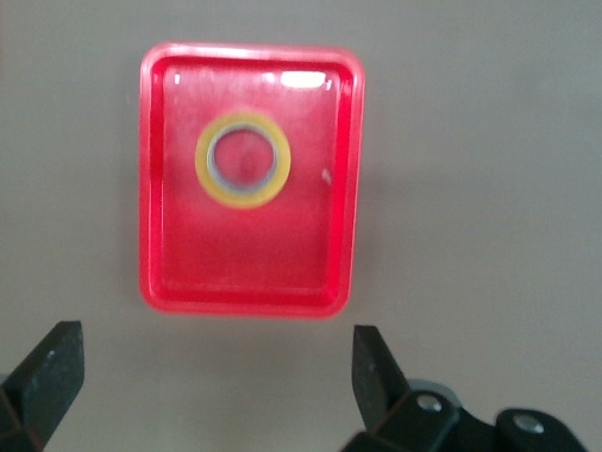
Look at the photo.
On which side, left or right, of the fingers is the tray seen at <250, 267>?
right
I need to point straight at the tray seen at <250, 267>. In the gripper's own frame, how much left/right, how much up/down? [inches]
0.4 right; 4.7 down
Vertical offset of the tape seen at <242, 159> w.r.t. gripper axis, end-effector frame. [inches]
0.8 up
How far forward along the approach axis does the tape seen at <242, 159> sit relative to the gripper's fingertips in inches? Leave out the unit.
16.8
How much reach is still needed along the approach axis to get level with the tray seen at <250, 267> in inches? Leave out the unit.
16.9
